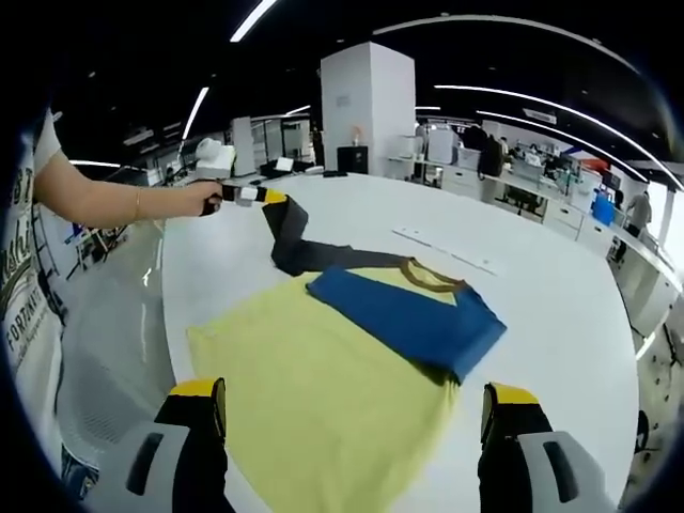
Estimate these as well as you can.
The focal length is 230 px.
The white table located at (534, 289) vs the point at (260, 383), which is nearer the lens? the point at (260, 383)
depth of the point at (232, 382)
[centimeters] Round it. 24 centimeters
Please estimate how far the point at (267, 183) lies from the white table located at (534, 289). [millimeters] 1469 millimeters
